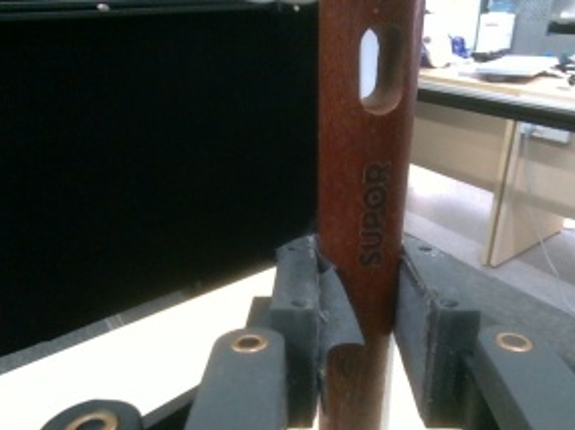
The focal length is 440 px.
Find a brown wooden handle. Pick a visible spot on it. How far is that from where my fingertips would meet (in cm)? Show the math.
Where the fingertips would meet: at (348, 267), depth ≈ 11.2 cm
Brown wooden handle: at (364, 126), depth ≈ 8.1 cm
Ahead = object depth - fingertip depth = 8.1 - 11.2 = -3.1 cm
Right of the fingertips ≈ 0.0 cm
Down from the fingertips ≈ -2.8 cm
Straight-line distance = sqrt(ahead^2 + right^2 + down^2) = sqrt((-3.1)^2 + 0.0^2 + (-2.8)^2) = 4.2 cm
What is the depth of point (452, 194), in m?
2.730
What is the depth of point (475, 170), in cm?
190.2
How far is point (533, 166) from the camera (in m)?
1.702
